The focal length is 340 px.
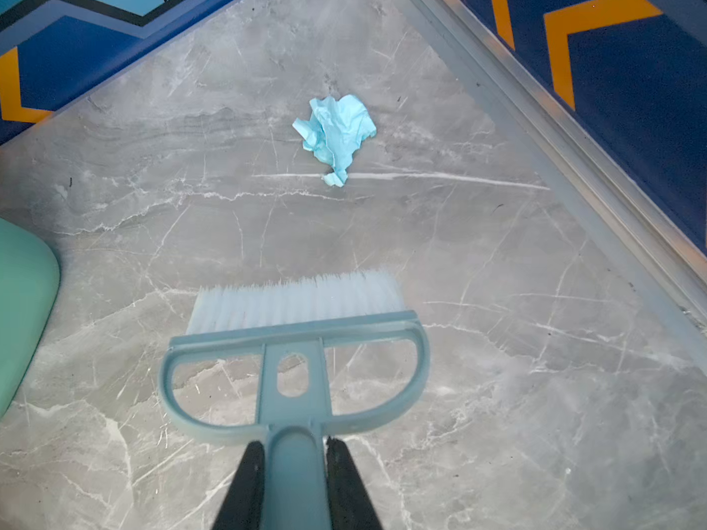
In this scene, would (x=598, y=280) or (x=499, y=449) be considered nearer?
(x=499, y=449)

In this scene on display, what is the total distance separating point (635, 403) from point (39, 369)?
440mm

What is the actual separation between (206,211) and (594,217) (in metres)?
0.301

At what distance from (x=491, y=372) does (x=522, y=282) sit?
0.062 m

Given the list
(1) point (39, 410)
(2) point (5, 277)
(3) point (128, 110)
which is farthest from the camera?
(3) point (128, 110)

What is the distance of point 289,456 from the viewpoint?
0.267 ft

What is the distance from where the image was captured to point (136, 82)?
1.101 feet

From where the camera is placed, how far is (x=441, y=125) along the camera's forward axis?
29.5 cm

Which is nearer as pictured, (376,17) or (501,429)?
(501,429)

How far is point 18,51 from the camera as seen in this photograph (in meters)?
0.299

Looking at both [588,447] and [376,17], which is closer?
[588,447]

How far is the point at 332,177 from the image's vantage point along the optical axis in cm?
27.2

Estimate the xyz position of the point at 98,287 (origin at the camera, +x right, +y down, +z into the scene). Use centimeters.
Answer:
(-23.1, 1.9, 27.1)

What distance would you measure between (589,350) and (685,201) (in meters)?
0.149

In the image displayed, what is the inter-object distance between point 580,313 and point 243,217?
0.831ft

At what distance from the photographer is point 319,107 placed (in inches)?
11.16

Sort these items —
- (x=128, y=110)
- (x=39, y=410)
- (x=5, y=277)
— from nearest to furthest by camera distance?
(x=5, y=277) → (x=39, y=410) → (x=128, y=110)

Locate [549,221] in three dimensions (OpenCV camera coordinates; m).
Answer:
(0.135, -0.029, 0.267)

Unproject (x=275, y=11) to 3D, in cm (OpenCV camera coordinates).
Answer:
(-8.4, -25.1, 34.7)

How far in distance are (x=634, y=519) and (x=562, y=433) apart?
0.158 ft

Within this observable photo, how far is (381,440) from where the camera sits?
0.758 feet

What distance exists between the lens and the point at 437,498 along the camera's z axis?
0.221 meters

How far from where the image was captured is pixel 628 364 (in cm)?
24.0
